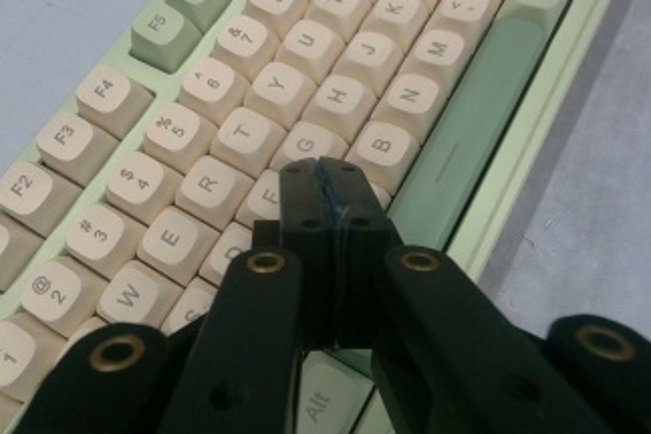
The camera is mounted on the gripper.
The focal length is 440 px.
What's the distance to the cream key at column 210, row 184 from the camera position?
around 4.9 inches
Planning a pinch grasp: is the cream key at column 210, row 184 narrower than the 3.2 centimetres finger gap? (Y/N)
Y
